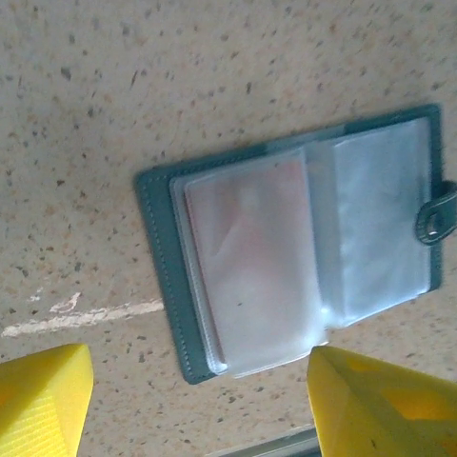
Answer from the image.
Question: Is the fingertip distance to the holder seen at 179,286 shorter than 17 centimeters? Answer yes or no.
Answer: Yes.

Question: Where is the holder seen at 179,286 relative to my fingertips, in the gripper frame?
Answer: Left: 0.9 centimeters, then down: 2.7 centimeters, then forward: 7.0 centimeters.

